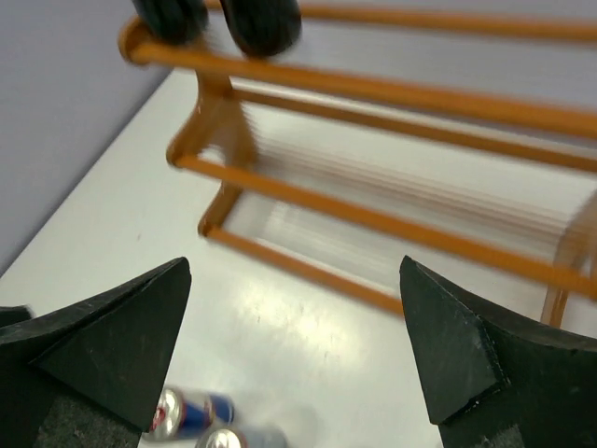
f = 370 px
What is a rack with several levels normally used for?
It is used to store and organise items such as bottles or shoes.
depth check: the surface at [359, 414] vs the surface at [558, 177], which is farther
Seen from the camera, of the surface at [359, 414] and the surface at [558, 177] the further one is the surface at [558, 177].
If I'm looking through this camera, how far away is the bottle bases at [173, 14]?
The distance between the lens and the bottle bases at [173, 14] is 345 mm.
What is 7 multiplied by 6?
7 multiplied by 6 is 42.
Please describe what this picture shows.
A gripper with two dark fingers is above a white surface with cans lying on it, near a wooden rack that has dark, rounded objects on its top level.
The surface at [548, 37] nearer to the lens than the surface at [533, 392]? (yes/no)
No
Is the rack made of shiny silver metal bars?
No, it's orange-brown and looks wooden.
